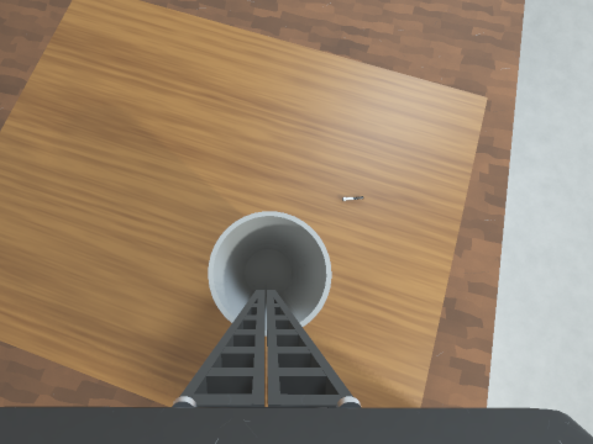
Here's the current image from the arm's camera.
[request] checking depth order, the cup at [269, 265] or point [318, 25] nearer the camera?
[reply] The cup at [269, 265].
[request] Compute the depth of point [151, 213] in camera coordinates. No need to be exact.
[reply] 11 inches.
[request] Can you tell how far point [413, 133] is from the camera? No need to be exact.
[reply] 13 inches.
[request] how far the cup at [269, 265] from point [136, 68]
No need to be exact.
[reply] 11 inches.
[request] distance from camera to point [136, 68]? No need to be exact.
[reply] 12 inches.
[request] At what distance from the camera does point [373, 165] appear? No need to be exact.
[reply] 12 inches.
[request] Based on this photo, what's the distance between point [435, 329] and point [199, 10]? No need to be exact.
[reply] 17 inches.
